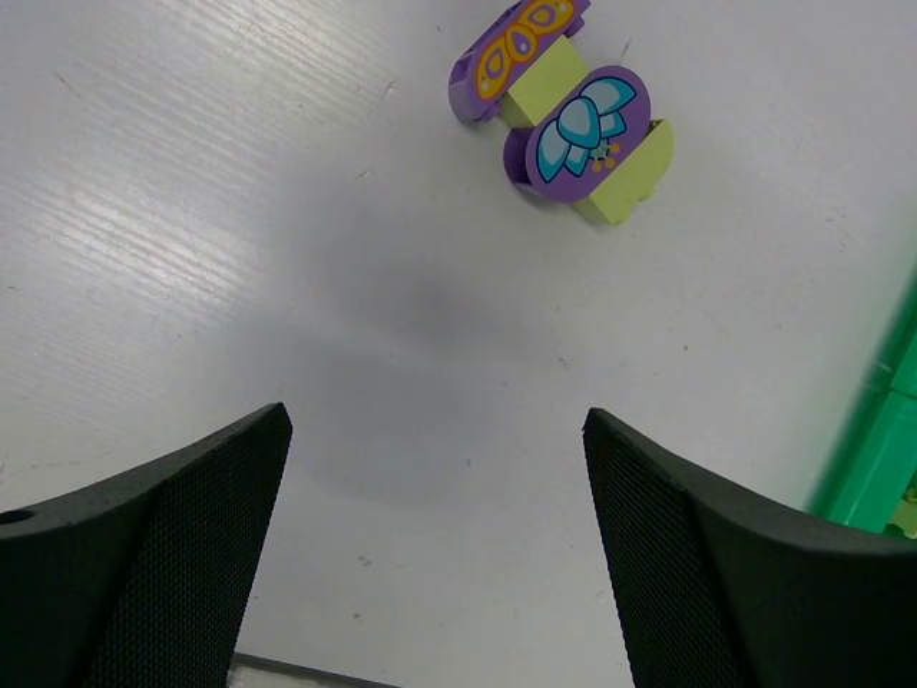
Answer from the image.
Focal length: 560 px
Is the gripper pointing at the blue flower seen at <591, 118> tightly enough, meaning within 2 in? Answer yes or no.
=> no
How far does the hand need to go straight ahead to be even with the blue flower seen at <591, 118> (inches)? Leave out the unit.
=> 5.6
